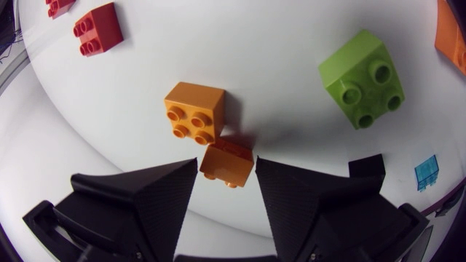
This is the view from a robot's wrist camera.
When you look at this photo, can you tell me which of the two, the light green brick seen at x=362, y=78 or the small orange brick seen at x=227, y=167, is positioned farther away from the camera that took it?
the small orange brick

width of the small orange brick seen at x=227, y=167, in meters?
~0.038 meters

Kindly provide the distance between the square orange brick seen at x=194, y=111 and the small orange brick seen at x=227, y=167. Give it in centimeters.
~5.6 centimeters

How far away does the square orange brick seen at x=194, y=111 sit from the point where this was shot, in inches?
~3.5 inches

